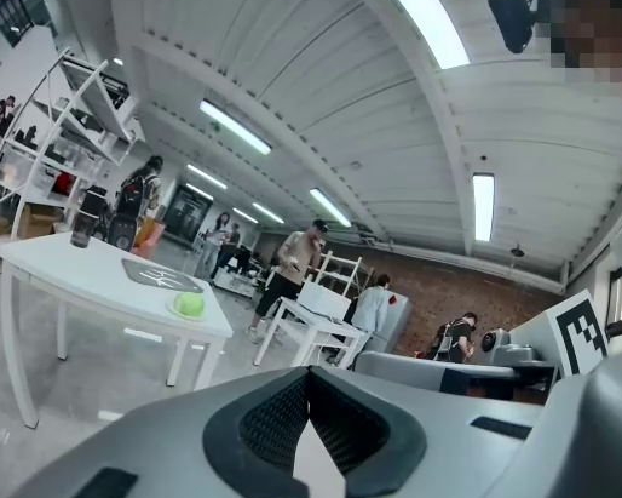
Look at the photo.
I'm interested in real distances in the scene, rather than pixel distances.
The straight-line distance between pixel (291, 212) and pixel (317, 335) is 483 centimeters.
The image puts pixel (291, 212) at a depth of 592 centimeters.
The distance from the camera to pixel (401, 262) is 385 centimeters.
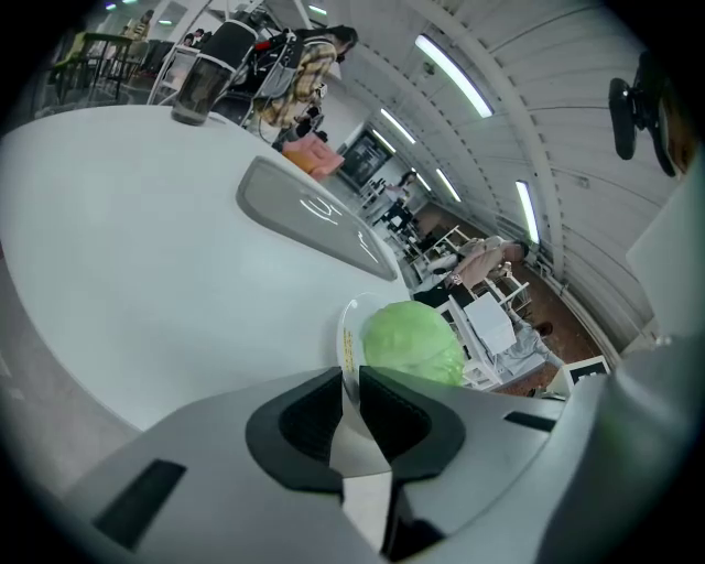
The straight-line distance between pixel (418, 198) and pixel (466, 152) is 262 centimeters.
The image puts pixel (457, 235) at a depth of 430 centimeters.
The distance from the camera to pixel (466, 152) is 257 centimeters.
